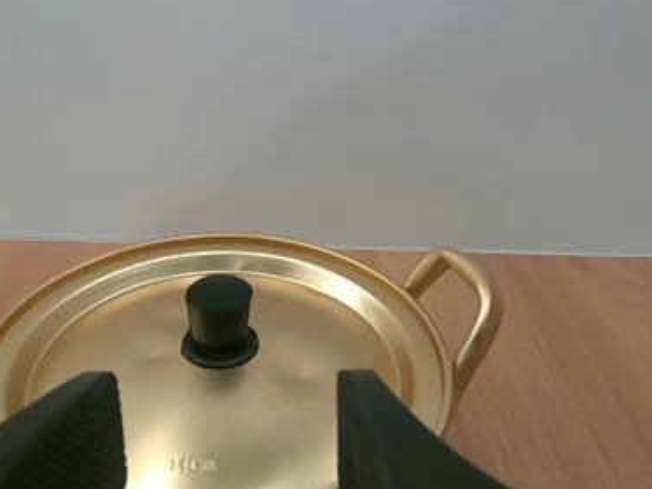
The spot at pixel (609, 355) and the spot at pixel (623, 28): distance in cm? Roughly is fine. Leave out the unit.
18

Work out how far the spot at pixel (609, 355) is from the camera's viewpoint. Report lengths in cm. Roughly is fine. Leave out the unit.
37

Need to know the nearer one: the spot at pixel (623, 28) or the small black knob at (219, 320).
small black knob at (219, 320)

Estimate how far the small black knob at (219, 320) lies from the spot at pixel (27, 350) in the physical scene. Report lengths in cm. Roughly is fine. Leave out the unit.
8

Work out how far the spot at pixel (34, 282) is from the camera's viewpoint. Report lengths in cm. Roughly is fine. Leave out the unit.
40

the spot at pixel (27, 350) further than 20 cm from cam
Yes.

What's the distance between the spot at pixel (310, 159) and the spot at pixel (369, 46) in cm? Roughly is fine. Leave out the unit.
8

